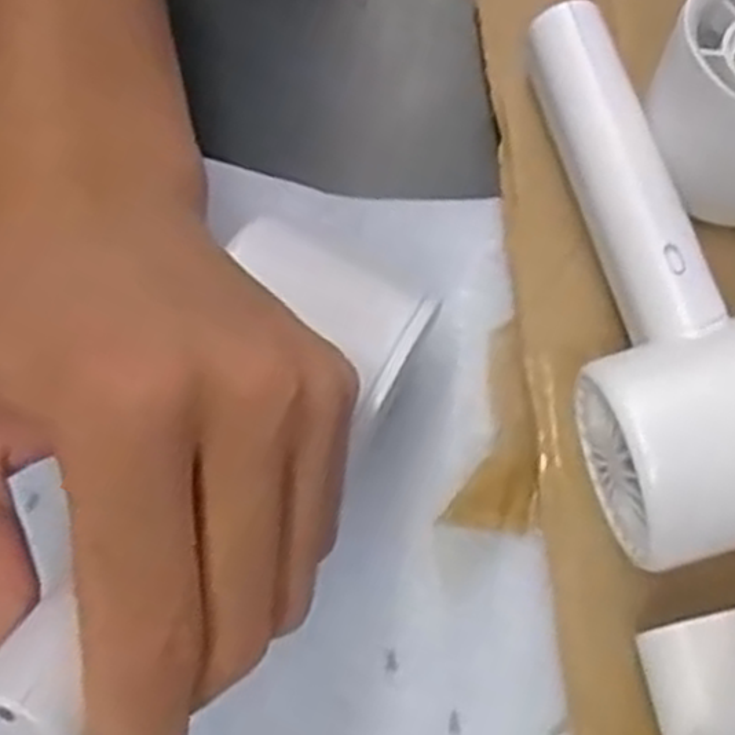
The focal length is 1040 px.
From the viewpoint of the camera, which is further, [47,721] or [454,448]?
[454,448]

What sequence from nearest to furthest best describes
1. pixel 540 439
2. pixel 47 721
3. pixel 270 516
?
pixel 47 721 → pixel 270 516 → pixel 540 439

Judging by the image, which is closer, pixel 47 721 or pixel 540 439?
pixel 47 721

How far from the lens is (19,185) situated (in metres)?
0.23

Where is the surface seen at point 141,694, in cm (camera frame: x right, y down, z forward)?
(-3.8, 5.6, 19.4)

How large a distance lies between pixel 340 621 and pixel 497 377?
82mm

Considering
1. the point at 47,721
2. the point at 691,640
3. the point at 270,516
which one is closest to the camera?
the point at 47,721

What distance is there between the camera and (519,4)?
1.062 ft

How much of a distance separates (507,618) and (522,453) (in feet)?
0.15

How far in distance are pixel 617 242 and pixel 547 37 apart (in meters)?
0.07

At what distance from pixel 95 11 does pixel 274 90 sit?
0.10 m

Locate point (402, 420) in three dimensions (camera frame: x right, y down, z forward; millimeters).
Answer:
(12, 15, 319)

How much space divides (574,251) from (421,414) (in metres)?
0.07

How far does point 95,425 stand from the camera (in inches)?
7.23

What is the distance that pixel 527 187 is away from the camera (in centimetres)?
31.2

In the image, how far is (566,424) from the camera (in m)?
0.30

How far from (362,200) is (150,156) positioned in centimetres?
9.1

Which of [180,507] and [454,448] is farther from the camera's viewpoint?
[454,448]

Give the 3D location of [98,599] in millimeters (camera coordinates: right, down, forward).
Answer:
(-45, 38, 188)

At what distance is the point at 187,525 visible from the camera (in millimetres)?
192

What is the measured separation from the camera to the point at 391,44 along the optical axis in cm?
35.3

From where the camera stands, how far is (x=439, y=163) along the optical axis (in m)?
0.33

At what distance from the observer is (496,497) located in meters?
0.30
